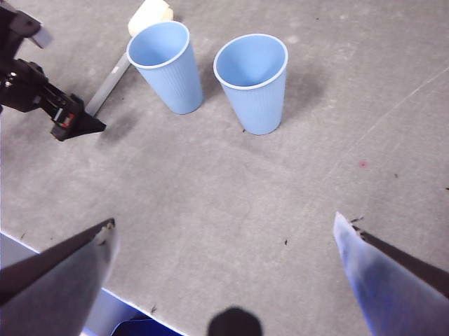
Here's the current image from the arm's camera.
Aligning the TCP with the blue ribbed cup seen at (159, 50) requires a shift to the left.
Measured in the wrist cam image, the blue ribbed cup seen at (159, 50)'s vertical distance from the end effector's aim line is 6.4cm up.
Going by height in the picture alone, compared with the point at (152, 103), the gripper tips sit lower.
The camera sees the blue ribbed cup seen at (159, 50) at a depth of 43.4cm.
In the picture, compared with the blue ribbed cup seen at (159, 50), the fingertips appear lower.
